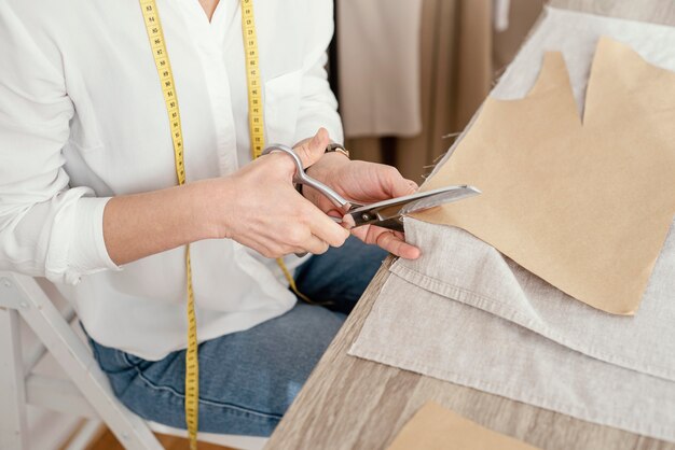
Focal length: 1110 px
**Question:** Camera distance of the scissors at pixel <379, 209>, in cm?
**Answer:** 113.6 cm

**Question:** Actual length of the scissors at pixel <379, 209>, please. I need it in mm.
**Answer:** 225 mm

